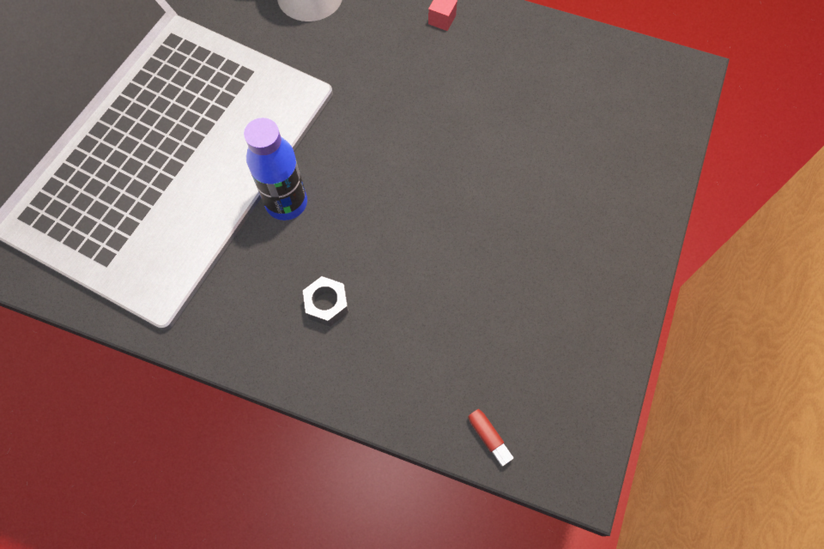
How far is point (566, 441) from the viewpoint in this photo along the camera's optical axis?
62.8 centimetres

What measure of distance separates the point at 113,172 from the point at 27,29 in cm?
15.6

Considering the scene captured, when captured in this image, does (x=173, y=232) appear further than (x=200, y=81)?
No

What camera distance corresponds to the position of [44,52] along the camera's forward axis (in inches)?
27.43

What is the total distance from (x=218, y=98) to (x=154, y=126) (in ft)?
0.239

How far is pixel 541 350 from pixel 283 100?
37.8cm

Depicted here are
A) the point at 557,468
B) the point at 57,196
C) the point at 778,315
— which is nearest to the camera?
the point at 557,468

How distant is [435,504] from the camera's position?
1.186 meters

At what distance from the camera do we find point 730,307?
3.313 ft

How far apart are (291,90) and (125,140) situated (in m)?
0.181

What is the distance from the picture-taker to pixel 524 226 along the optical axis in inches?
27.86

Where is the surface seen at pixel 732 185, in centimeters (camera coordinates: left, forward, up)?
(-65.0, 141.4, 18.0)

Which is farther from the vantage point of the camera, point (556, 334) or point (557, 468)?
point (556, 334)

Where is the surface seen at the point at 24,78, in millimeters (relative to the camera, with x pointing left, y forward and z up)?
(382, 687, 193)

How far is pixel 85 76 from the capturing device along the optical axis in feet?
2.395

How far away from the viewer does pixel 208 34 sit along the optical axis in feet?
2.565

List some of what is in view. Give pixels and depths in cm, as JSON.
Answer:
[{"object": "block", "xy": [442, 13], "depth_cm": 77.8}, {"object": "plug", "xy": [489, 437], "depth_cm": 61.5}]

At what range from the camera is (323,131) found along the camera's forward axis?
2.457 feet
